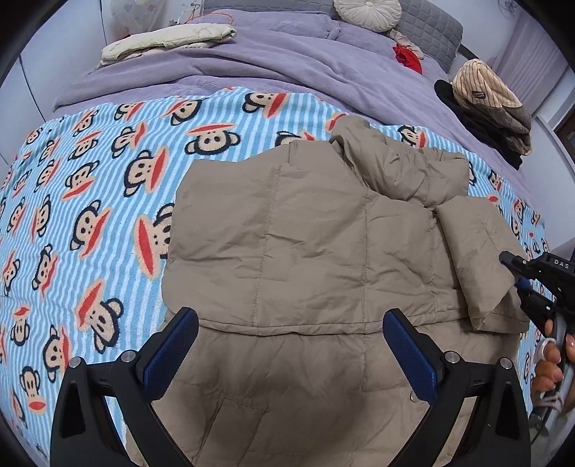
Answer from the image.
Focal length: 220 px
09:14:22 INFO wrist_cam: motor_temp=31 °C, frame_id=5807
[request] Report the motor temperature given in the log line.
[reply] The motor temperature is 31 °C.
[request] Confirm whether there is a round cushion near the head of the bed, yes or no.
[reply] Yes, there is.
[request] So how far is the blue-striped monkey-print blanket at column 108, row 200 from the spot at column 305, row 251? Reply in plain English.
[reply] Looks like 26.7 cm.
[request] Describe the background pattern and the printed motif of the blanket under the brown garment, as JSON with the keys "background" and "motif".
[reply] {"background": "blue and white stripes", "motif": "cartoon animals"}
[request] How much is the distance from the lavender duvet at column 223, row 65 to pixel column 248, row 293? Reply in plain English.
[reply] My estimate is 49.2 cm.
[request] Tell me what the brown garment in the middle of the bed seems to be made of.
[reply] It seems to be made of woven fabric.
